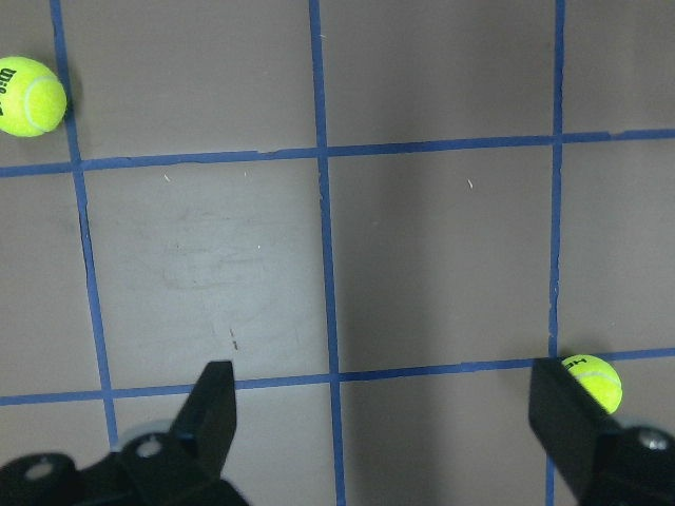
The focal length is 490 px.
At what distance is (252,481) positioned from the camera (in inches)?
21.34

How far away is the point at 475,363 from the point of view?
535 mm

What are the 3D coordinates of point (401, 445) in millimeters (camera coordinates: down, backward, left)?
(215, -545, -61)

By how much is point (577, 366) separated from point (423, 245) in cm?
19.7

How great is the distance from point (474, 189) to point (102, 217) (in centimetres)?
37.2

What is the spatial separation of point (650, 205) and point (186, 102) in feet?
1.59

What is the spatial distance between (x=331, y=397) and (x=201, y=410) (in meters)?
0.43

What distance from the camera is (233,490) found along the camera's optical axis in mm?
78

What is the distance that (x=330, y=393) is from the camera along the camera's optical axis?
0.53m

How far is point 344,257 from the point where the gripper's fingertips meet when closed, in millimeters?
350

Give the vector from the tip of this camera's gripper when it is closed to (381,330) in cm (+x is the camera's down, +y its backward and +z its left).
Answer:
(4.5, -36.3, -2.6)

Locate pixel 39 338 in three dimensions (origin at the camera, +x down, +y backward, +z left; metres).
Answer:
(0.089, -0.503, 0.314)

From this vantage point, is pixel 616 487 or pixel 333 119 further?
pixel 333 119

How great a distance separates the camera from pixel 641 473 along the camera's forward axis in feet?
0.28

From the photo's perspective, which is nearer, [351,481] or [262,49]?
[262,49]

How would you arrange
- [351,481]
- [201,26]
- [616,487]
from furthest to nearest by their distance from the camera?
[351,481] > [201,26] > [616,487]

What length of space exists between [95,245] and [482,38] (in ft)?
1.42

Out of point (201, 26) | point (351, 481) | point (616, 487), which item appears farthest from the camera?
point (351, 481)

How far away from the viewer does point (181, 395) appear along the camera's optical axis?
522mm

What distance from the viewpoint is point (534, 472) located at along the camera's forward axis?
561mm

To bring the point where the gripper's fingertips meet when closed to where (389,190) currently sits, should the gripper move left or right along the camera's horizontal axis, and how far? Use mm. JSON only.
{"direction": "right", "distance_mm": 32}

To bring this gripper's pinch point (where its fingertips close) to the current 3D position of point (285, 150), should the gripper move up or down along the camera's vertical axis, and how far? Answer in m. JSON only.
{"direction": "up", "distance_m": 0.139}

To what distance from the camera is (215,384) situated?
12.9 cm

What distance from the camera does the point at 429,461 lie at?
21.67 inches

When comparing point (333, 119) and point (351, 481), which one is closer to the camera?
point (333, 119)

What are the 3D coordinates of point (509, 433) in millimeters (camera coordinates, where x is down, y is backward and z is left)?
(204, -551, -183)

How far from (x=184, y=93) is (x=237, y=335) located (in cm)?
24.7
